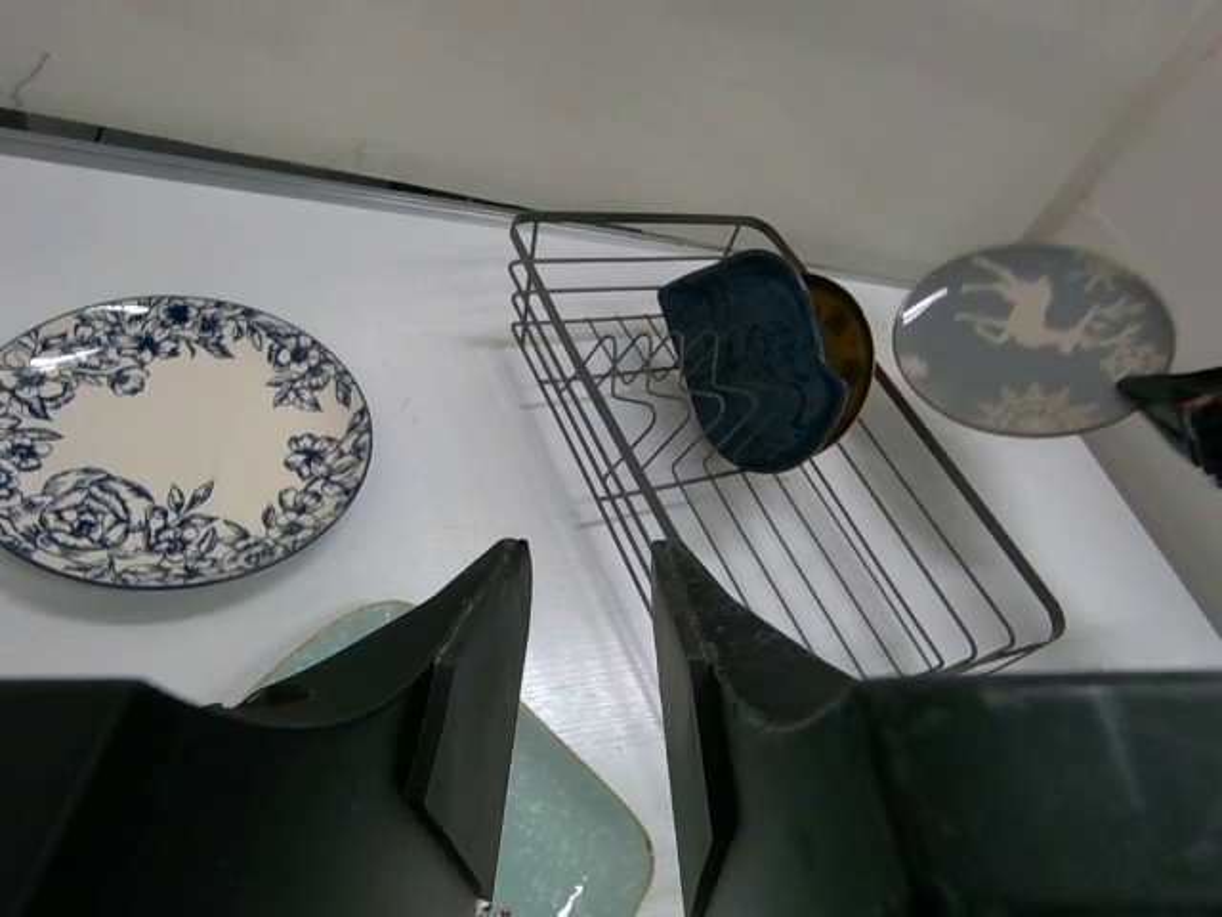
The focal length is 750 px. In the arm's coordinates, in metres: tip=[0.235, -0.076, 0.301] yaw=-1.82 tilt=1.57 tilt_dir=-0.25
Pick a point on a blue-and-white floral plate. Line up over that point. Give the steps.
Blue-and-white floral plate: at (188, 438)
Spot straight below the gripper: (402, 861)
Error right in the picture ≈ -0.171 m
Error up in the picture ≈ 0.226 m
Picture right, in the arm's axes = (cos(yaw), sin(yaw)) = (cos(-1.82), sin(-1.82)) = (-0.247, -0.969)
Picture up, in the arm's axes = (-sin(yaw), cos(yaw)) = (0.969, -0.247)
Move = error right * picture right + error up * picture up = -0.171 * (-0.247, -0.969) + 0.226 * (0.969, -0.247) = (0.261, 0.110) m
Target = tip + move = (0.235, -0.076) + (0.261, 0.110) = (0.496, 0.034) m
Distance to move = sqrt(0.261^2 + 0.110^2) = 0.283 m
Lined up before the move (within 0.02 m)? 0.283 >= 0.02, so no
